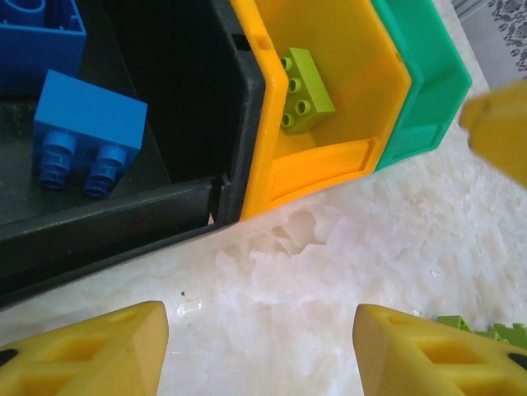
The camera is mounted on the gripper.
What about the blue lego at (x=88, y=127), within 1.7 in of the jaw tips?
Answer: no
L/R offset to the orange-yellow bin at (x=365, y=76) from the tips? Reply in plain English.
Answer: My estimate is 2.6 in to the right.
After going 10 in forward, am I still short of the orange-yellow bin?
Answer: no
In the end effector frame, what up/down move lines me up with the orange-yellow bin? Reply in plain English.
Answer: Approximately 2.1 in up.
